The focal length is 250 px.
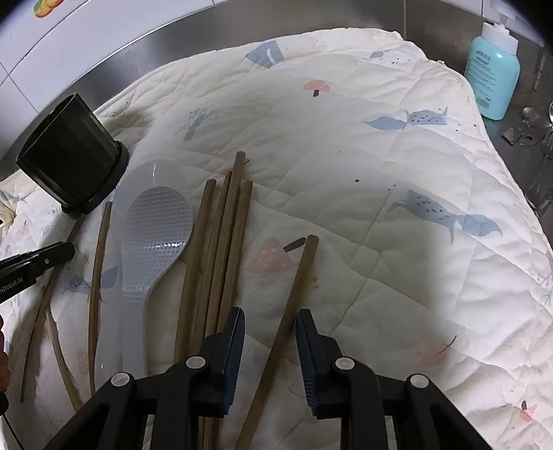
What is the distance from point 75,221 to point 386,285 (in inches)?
12.48

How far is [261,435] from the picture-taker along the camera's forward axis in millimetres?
99

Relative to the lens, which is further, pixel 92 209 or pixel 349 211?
pixel 92 209

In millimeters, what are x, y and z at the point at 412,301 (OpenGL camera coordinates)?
(78, -41, -122)

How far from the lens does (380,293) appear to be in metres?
0.13

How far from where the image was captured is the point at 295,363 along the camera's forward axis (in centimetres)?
11.7

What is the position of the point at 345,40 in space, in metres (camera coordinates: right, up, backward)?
(0.098, 0.262, -0.272)

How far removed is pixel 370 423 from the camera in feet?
0.15

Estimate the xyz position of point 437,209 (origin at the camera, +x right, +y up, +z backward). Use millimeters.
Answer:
(111, 13, -146)

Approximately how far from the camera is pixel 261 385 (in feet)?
0.37

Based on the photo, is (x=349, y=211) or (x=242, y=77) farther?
(x=242, y=77)

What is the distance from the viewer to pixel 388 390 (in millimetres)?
61

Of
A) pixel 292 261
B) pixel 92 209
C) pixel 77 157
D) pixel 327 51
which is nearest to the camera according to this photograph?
pixel 292 261

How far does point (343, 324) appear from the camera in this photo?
0.405 ft

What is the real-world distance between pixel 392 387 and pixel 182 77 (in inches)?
14.63

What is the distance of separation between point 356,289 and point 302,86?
0.730 ft

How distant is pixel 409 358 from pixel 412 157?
145mm

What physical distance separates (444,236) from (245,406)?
0.519 ft

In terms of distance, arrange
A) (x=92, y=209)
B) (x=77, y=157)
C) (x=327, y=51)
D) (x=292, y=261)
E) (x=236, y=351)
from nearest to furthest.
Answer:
(x=236, y=351) → (x=292, y=261) → (x=77, y=157) → (x=92, y=209) → (x=327, y=51)

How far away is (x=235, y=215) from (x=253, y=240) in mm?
24

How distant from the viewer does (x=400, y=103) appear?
8.10 inches

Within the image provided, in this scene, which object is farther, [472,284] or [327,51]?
[327,51]

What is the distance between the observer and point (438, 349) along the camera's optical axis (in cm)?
10.4
